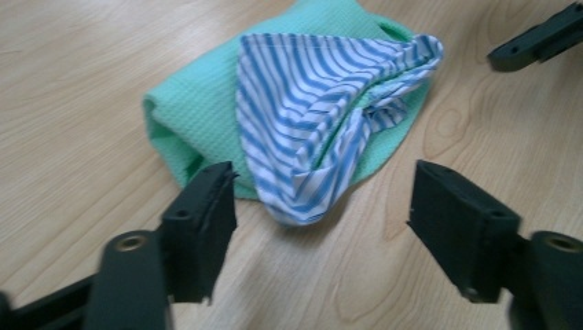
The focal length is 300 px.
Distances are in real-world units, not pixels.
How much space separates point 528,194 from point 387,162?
7.4 cm

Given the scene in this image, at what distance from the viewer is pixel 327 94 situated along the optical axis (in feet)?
0.538

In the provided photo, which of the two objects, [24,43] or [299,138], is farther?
[24,43]

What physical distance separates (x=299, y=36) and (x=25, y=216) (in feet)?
0.568

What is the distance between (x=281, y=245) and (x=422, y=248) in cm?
6.8

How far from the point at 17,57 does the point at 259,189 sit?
0.218 meters

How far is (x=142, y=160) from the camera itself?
6.64 inches

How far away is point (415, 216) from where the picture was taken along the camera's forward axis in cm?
9.7

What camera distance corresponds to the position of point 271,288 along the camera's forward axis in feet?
0.437

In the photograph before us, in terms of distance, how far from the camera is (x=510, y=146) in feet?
0.564

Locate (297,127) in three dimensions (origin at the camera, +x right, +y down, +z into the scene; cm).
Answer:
(0.3, -2.0, 15.8)

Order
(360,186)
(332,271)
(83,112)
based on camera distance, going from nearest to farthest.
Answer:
(332,271) → (360,186) → (83,112)

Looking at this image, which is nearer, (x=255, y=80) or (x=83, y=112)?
(x=255, y=80)

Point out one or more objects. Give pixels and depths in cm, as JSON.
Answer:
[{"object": "green cloth", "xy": [200, 117], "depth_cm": 15.0}, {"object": "striped cloth", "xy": [330, 123], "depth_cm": 15.1}]

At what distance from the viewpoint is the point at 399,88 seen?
6.62 inches

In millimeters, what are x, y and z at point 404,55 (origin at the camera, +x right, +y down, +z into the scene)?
(68, -66, 179)

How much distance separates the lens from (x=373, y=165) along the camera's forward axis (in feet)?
0.535

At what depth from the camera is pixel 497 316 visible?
126 millimetres
